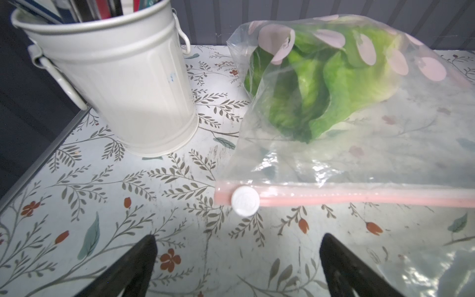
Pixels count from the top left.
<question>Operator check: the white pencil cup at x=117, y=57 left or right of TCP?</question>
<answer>Confirmed: left.</answer>
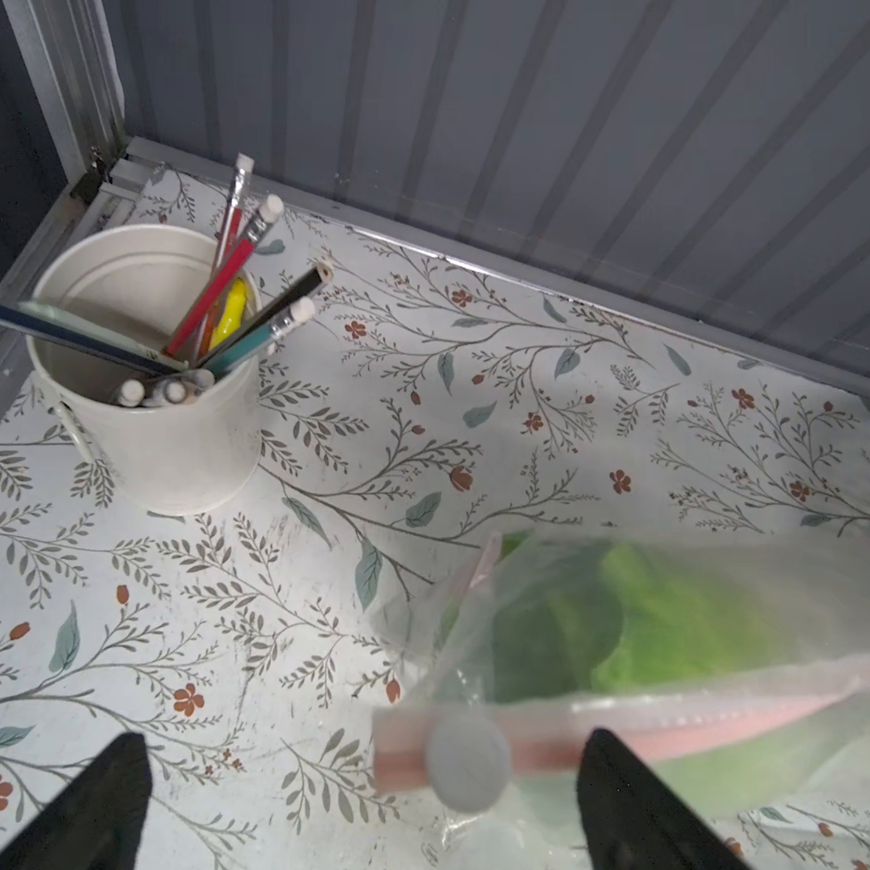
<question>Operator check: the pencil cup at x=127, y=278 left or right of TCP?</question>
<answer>Confirmed: left.</answer>
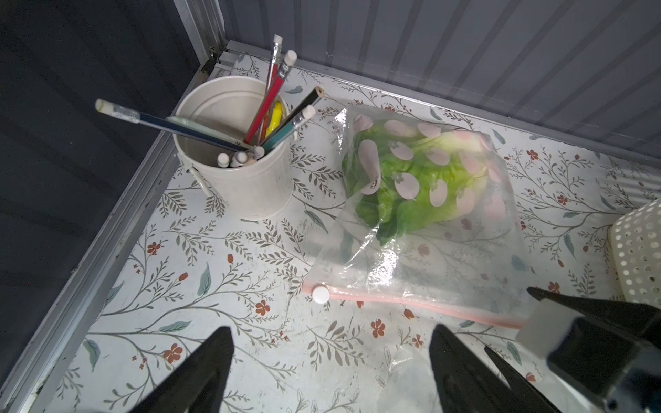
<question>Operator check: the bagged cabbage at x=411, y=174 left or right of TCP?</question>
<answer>Confirmed: right.</answer>
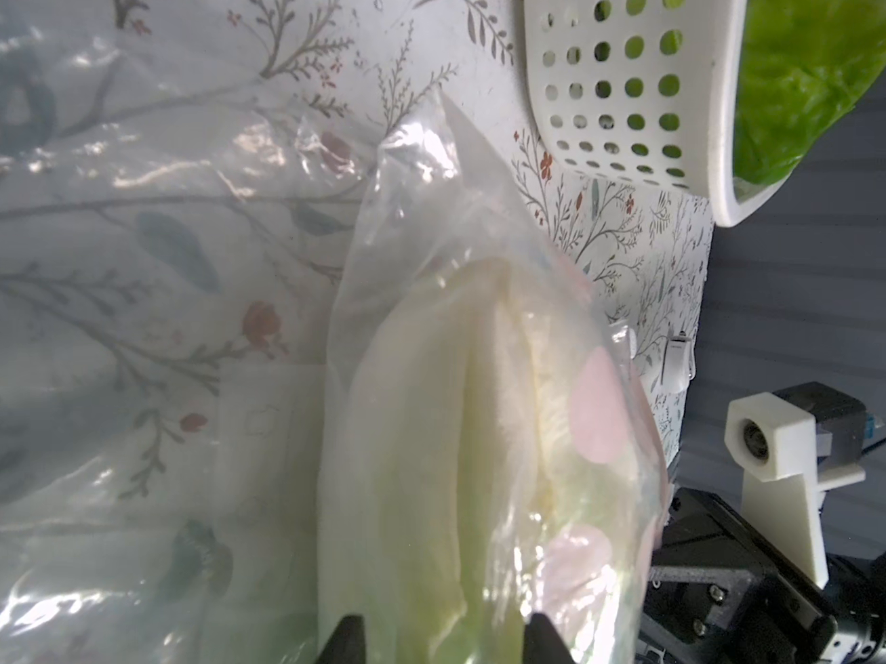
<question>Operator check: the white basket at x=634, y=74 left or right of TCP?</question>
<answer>Confirmed: right.</answer>
